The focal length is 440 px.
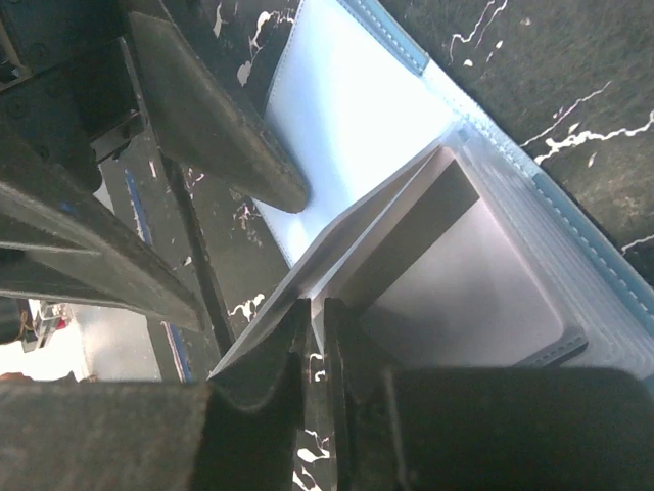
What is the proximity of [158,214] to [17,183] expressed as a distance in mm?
211

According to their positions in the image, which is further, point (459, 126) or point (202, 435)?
point (459, 126)

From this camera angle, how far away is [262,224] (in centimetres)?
21.1

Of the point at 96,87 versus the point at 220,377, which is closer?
the point at 220,377

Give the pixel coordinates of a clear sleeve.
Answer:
(368, 211)

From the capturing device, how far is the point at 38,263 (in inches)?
5.70

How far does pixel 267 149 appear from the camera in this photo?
167 millimetres

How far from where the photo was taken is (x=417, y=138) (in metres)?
0.13

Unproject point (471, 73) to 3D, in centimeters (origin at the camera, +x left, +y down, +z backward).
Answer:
(-3.9, -4.6, -11.9)

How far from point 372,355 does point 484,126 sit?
68 mm

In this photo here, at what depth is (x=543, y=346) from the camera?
111 mm

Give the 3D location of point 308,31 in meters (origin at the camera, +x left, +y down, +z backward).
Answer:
(0.007, -0.076, -0.158)

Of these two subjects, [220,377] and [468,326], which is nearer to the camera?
[220,377]

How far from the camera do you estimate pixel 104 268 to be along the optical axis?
12.6 cm

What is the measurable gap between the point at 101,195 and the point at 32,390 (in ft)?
1.42

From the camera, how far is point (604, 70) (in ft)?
0.32

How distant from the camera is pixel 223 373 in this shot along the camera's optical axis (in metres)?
0.08

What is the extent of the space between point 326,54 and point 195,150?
0.07 meters
